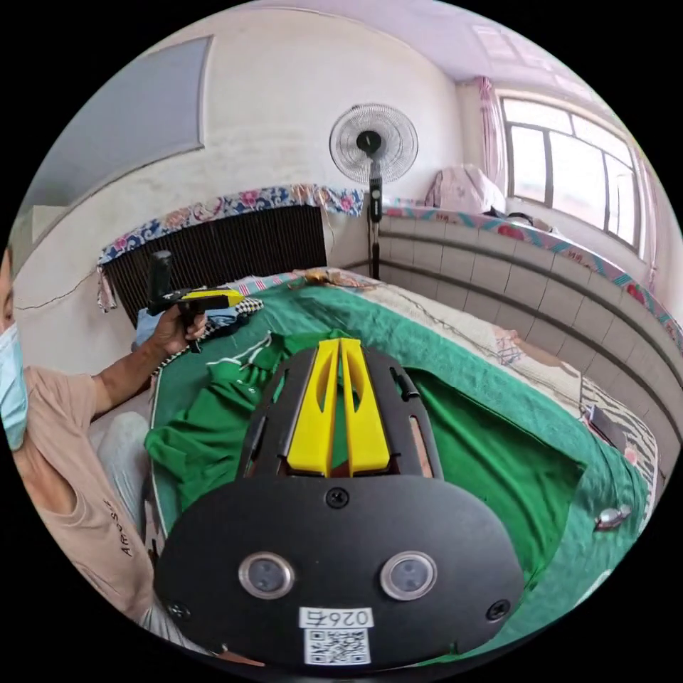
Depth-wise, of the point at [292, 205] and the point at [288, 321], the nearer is the point at [288, 321].
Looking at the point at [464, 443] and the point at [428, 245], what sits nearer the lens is the point at [464, 443].
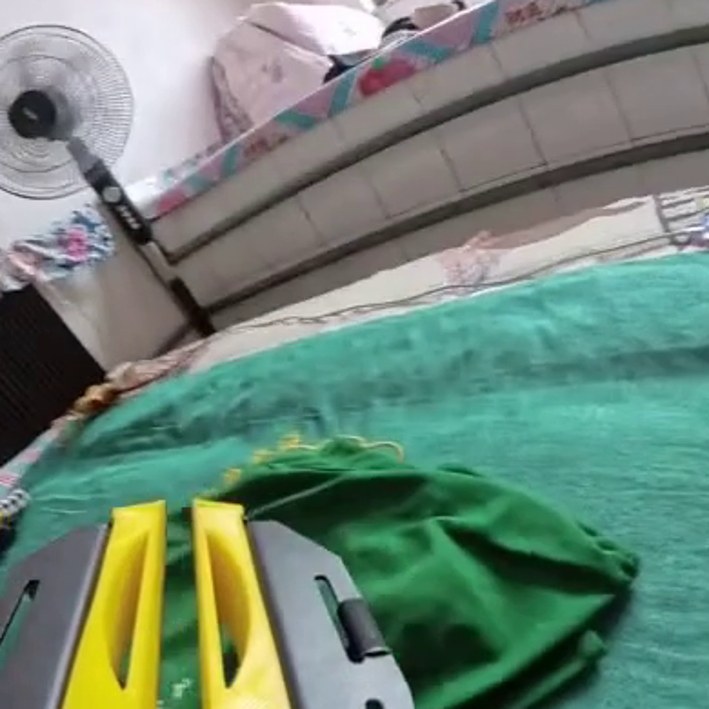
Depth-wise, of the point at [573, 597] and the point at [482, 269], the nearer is the point at [573, 597].
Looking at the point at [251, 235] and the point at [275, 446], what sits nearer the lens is the point at [275, 446].
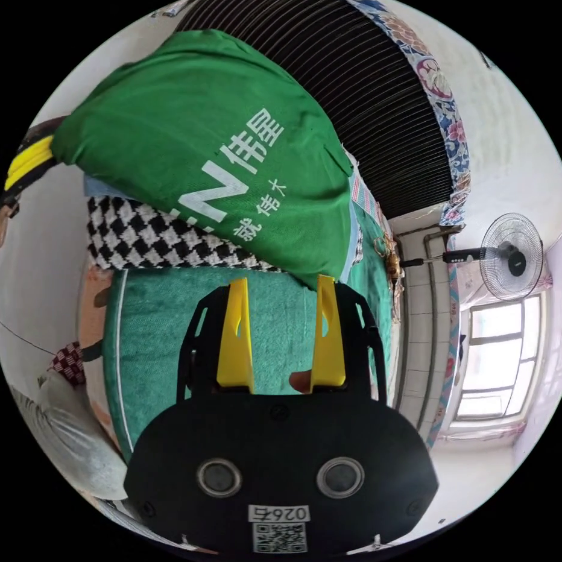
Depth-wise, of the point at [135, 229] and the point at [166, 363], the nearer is the point at [135, 229].
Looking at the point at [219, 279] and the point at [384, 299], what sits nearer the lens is the point at [219, 279].
